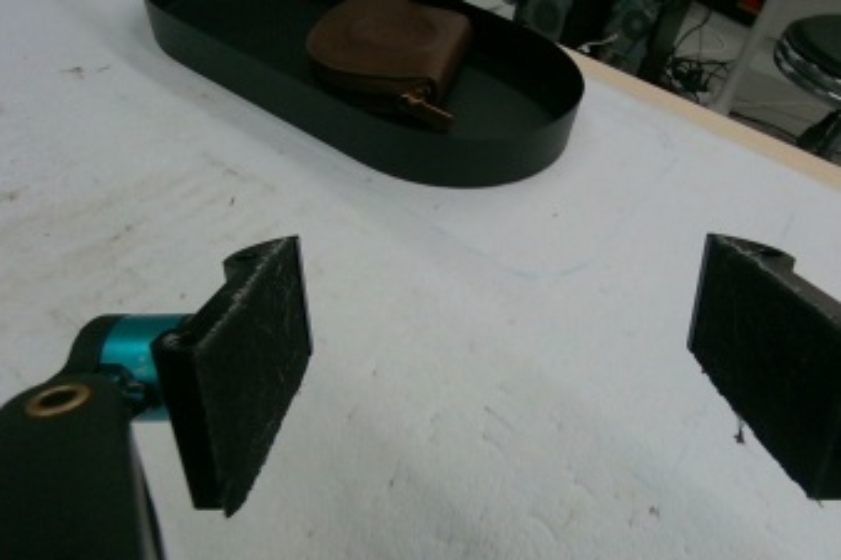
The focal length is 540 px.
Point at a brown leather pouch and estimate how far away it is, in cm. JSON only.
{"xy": [386, 43], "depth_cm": 30.6}
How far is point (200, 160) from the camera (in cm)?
26.5
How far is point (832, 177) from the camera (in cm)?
33.9
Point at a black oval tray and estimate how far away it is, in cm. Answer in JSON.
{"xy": [511, 148], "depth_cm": 26.4}
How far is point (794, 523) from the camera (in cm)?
17.7
